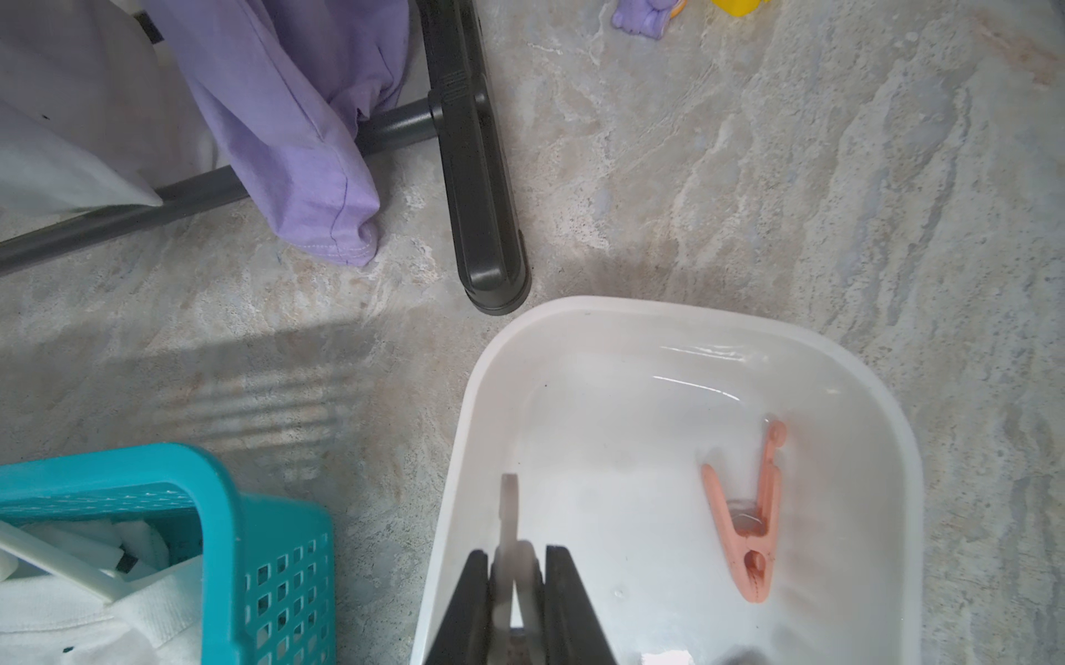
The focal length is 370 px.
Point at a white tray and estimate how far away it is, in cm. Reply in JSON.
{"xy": [577, 321], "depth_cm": 17.4}
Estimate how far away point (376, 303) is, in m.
0.25
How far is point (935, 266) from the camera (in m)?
0.19
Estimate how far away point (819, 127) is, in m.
0.22
